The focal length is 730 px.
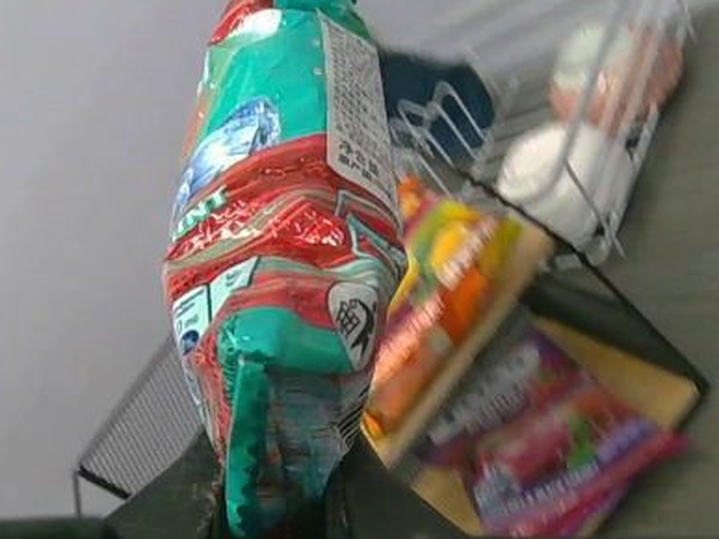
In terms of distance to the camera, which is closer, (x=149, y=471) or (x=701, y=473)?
(x=701, y=473)

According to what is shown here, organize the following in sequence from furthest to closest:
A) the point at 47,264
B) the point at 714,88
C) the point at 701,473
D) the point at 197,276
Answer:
the point at 47,264, the point at 714,88, the point at 701,473, the point at 197,276

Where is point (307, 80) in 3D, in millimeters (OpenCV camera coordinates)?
(-9, -30, 121)

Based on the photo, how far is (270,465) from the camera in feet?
0.31

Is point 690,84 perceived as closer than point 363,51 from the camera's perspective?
No

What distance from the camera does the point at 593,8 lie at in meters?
0.74

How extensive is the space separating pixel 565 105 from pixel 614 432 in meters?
0.32

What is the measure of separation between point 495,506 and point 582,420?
76 millimetres

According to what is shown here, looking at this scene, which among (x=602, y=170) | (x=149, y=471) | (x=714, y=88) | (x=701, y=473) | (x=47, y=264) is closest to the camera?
(x=701, y=473)

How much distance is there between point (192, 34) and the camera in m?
0.87

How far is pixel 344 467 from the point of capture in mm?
101

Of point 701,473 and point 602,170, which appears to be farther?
point 602,170

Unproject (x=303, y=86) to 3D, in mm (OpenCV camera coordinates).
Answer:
(-9, -29, 120)

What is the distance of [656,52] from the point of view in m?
0.62

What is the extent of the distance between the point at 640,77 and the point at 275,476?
1.965 feet

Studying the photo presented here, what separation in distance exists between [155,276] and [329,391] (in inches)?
30.58

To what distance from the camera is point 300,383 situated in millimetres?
93

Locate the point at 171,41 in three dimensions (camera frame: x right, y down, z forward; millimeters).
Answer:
(-220, -265, 859)

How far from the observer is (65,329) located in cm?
78.0

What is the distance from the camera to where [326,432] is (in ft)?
0.32

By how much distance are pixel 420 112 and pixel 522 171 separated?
23.8 cm

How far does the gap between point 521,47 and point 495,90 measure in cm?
5.2

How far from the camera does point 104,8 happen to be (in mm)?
818
